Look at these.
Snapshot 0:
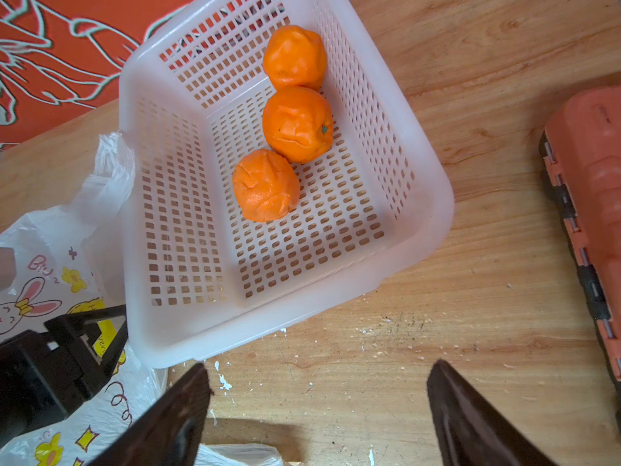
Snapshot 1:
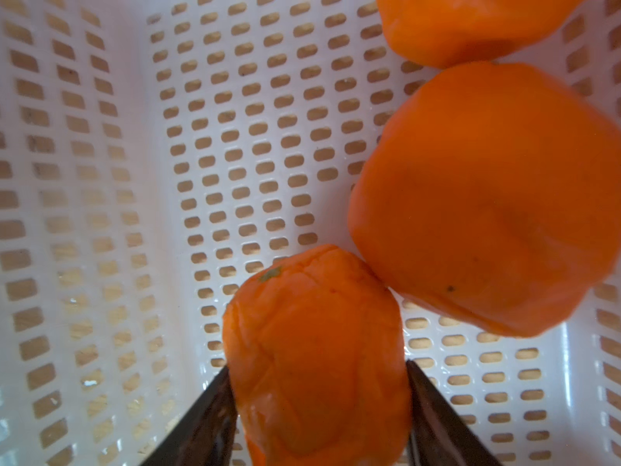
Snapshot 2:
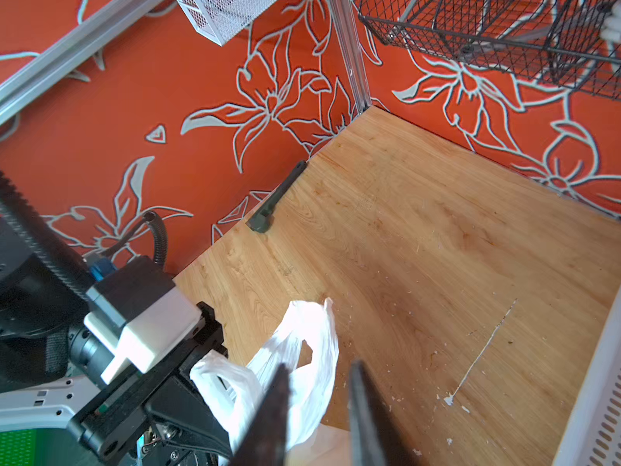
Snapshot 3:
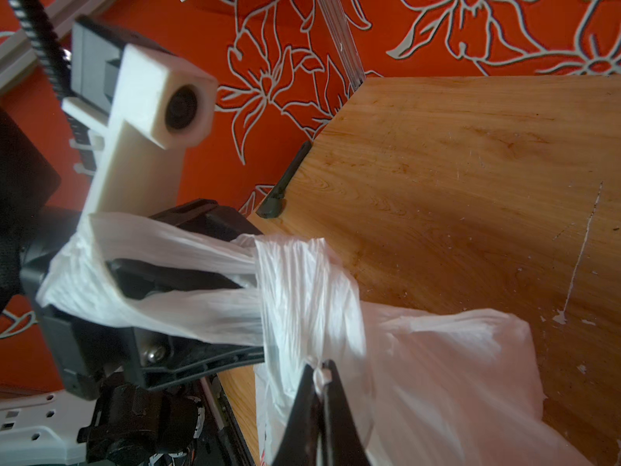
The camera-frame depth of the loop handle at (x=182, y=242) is 12.5 cm.
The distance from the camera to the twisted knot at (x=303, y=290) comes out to 12.0 cm.
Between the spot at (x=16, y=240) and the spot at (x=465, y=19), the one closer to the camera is the spot at (x=16, y=240).
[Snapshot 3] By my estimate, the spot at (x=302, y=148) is 67.4 cm from the camera.
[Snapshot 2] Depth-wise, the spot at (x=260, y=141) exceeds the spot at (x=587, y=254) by 31.5 cm.
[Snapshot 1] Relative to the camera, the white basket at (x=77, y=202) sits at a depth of 11.4 cm.
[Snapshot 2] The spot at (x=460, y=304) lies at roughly 41.1 cm from the camera.
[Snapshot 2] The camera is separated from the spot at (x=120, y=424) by 16.4 cm.
